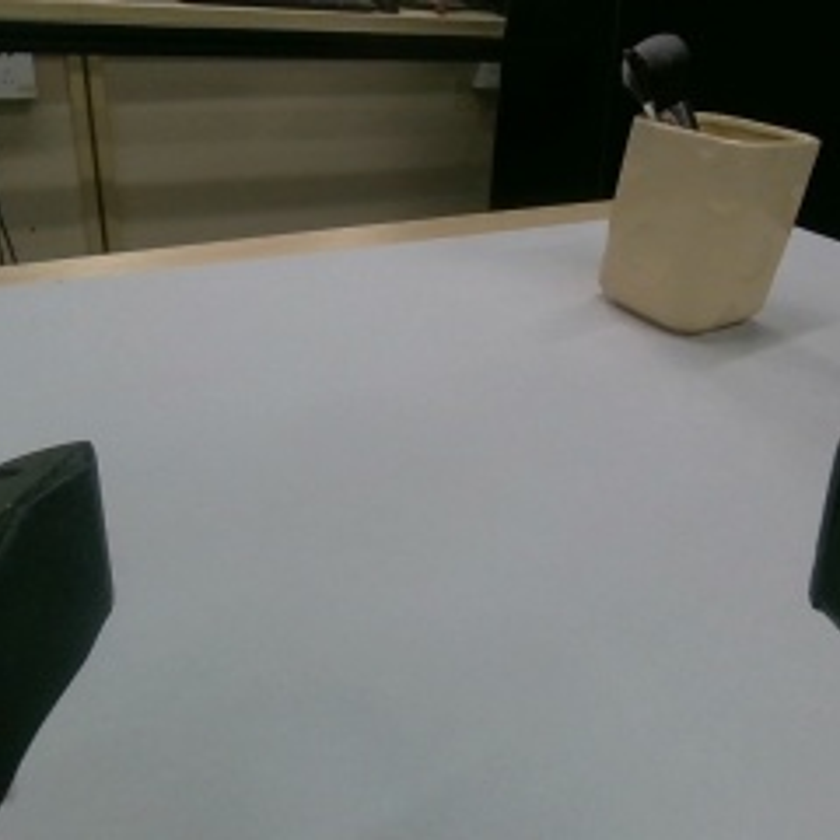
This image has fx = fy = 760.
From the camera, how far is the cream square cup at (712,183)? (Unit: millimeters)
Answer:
I'd say 394 mm.
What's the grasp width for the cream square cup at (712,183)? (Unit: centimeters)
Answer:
Something like 9.9 cm.
